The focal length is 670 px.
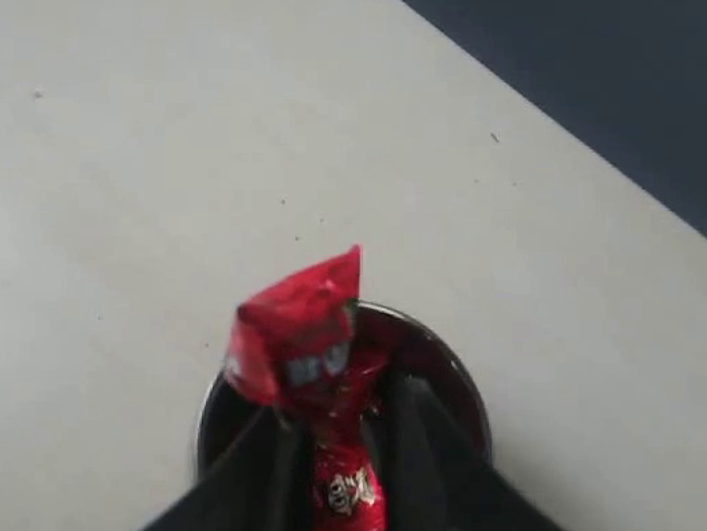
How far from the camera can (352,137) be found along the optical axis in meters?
0.26

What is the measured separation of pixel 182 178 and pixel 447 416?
6.76 inches

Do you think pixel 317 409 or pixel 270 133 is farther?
pixel 270 133

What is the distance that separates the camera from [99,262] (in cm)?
22.7

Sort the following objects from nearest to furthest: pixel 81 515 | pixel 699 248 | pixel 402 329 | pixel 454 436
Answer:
pixel 454 436
pixel 402 329
pixel 81 515
pixel 699 248

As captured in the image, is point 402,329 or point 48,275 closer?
point 402,329

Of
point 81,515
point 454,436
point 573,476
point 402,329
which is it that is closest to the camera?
point 454,436

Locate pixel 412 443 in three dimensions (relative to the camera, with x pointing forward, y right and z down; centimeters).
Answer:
(9.4, 0.8, 2.5)

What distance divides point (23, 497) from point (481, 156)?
198mm

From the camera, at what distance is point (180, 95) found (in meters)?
0.26

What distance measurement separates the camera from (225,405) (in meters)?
0.15

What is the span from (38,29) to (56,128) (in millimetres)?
45

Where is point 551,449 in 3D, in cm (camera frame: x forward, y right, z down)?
(23.1, 6.8, 6.3)

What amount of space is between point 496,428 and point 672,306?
0.288ft

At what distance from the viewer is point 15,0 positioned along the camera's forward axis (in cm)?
25.9

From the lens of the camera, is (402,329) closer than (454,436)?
No

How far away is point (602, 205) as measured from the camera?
0.27 meters

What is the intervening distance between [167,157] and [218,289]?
0.179ft

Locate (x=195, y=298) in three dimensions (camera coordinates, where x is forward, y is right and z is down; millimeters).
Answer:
(228, -54, 11)

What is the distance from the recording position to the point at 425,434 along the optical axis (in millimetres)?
95

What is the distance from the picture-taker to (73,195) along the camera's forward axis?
234 millimetres

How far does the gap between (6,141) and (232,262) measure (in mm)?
91

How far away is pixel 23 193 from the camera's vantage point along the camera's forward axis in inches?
9.13
